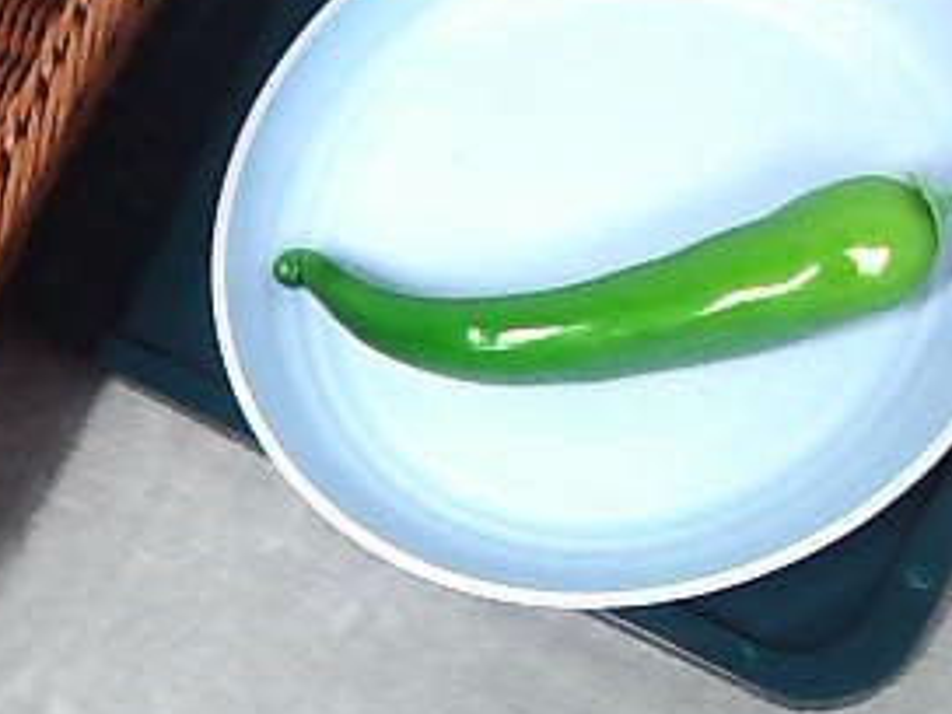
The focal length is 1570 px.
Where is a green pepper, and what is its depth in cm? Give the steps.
Position in the image: (845, 250)
Edges: (344, 326), (935, 251)
Apparent size = √((935 - 344)² + (326 - 251)²) = 596 px
Physical size ≈ 13.8 cm
Depth = focal length × physical size / apparent size = 1570 × 13.8 / 596 = 36.4 cm
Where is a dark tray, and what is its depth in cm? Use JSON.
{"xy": [113, 274], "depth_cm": 45.3}
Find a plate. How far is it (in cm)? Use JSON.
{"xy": [628, 54], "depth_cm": 41.8}
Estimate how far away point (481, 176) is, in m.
0.422
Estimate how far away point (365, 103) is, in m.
0.429
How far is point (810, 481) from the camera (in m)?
0.366
